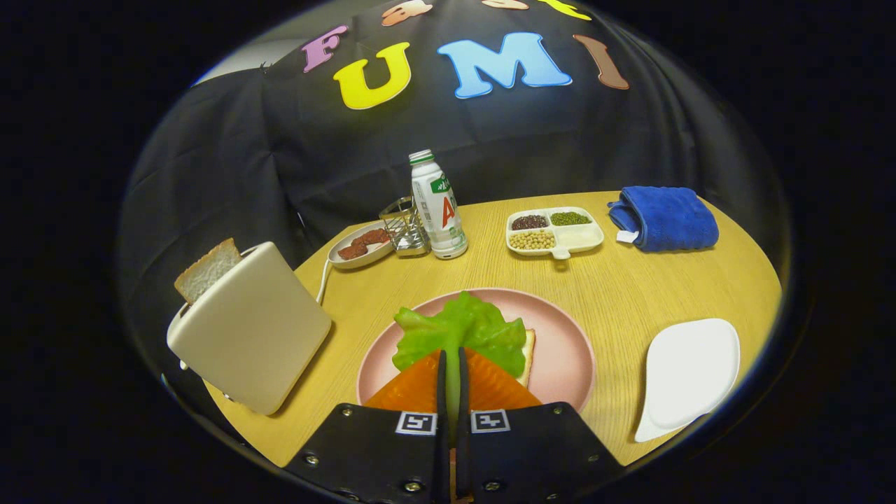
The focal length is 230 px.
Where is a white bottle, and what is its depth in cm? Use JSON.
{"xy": [437, 206], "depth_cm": 34.7}
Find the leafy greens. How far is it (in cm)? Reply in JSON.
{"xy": [462, 329], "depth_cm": 15.9}
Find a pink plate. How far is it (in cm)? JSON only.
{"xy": [575, 350], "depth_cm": 16.1}
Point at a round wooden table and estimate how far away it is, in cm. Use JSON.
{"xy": [630, 287], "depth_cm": 22.4}
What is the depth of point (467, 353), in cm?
13.2
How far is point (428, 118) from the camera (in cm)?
58.9
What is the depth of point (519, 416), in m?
0.062
